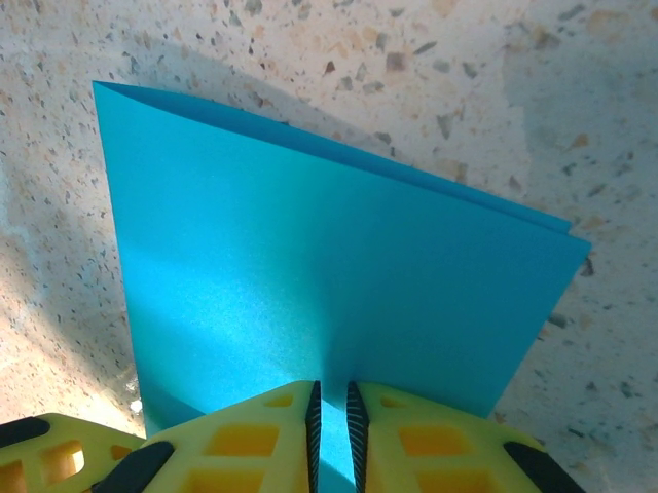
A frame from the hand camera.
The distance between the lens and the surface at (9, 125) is 12.7 centimetres.
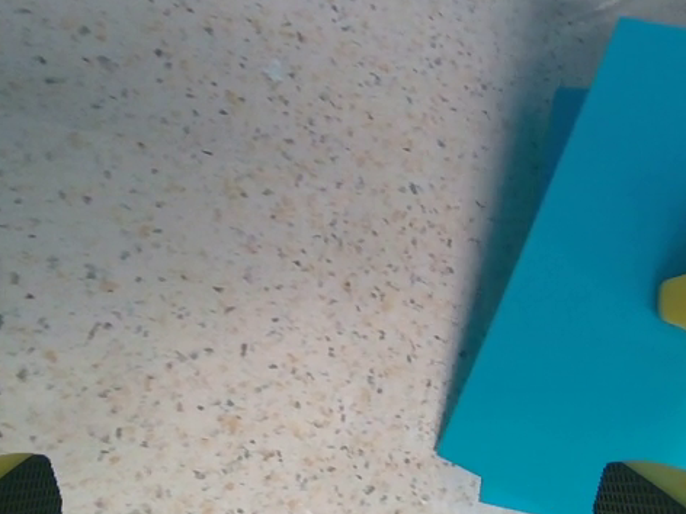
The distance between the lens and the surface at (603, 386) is 21.9 centimetres.
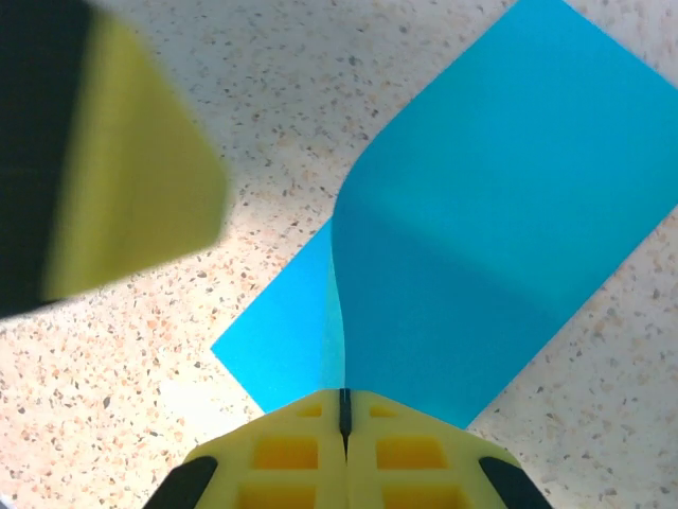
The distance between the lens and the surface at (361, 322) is 16.6 centimetres.
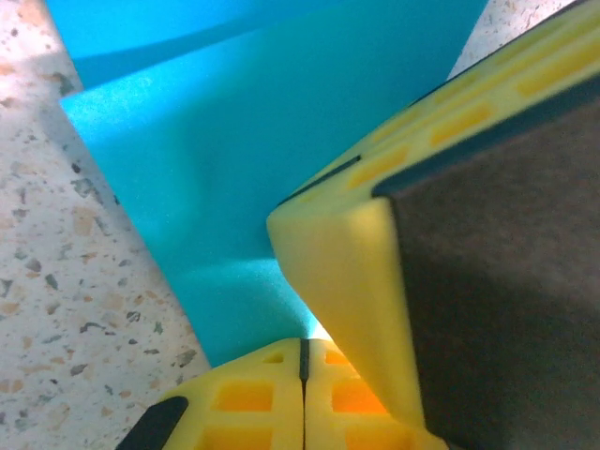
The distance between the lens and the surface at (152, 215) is 7.0 centimetres.
